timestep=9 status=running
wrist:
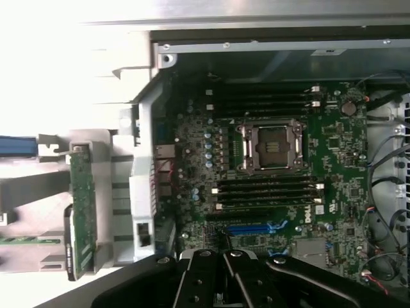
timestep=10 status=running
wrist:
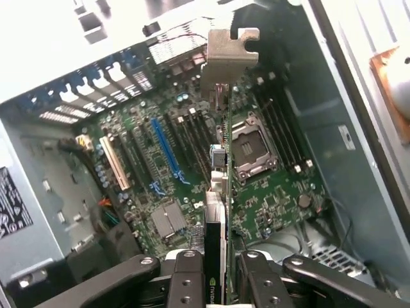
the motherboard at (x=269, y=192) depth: 0.404 metres
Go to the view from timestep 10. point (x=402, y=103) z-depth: 0.411 metres
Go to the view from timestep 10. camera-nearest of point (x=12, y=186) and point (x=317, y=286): point (x=317, y=286)
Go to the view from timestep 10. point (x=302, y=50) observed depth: 0.298 metres
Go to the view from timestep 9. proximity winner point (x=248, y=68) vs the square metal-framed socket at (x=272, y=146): point (x=248, y=68)
